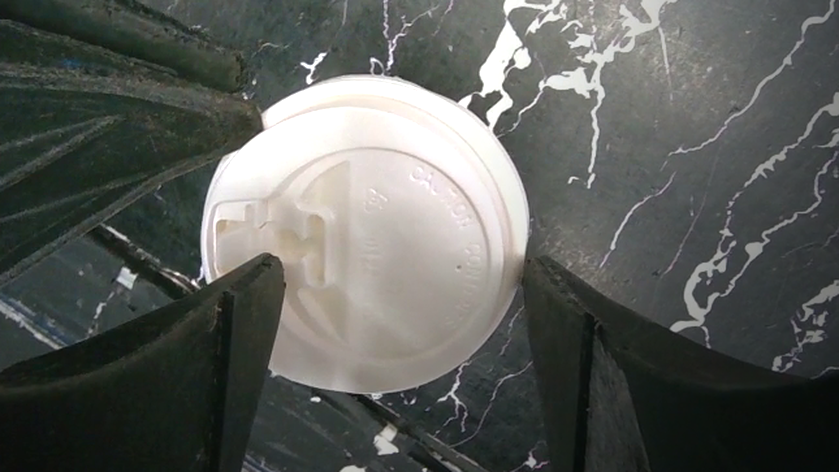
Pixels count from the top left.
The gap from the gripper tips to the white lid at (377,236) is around 1.1 centimeters.
